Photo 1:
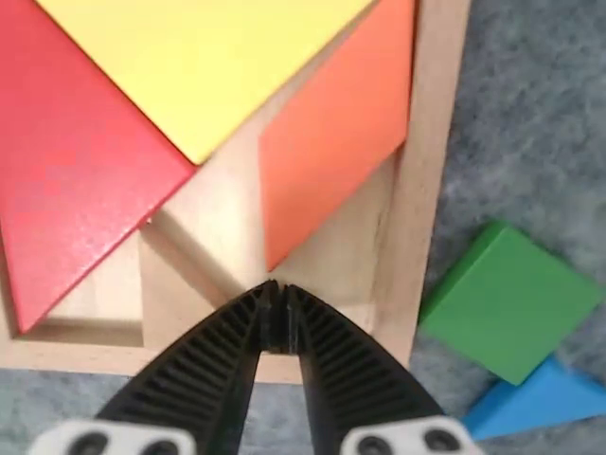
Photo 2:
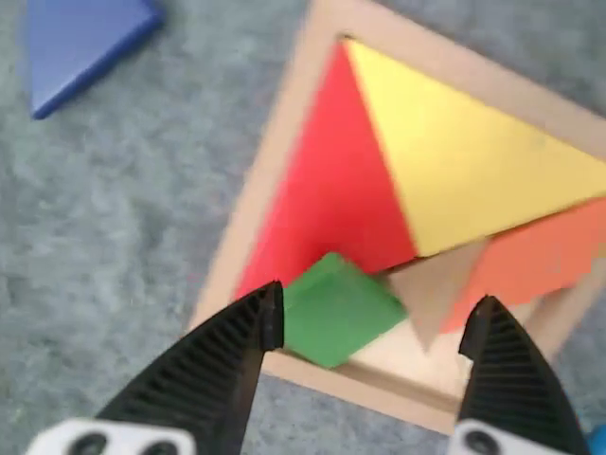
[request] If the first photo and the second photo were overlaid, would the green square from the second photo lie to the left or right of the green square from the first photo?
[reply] left
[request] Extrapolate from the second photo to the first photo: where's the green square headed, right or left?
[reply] right
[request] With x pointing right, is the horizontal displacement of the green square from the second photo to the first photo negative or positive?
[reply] positive
